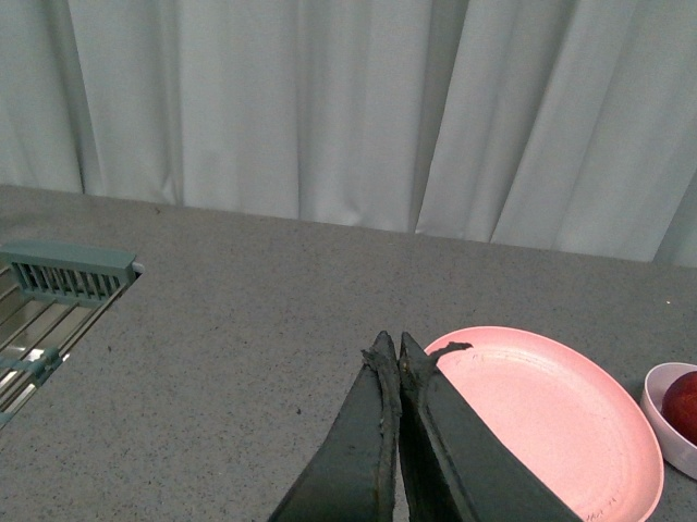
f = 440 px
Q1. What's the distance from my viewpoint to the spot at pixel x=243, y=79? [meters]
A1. 0.631

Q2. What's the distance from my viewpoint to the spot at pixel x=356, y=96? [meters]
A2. 0.627

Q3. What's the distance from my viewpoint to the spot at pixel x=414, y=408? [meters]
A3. 0.078

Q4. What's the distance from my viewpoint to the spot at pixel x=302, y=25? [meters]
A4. 0.587

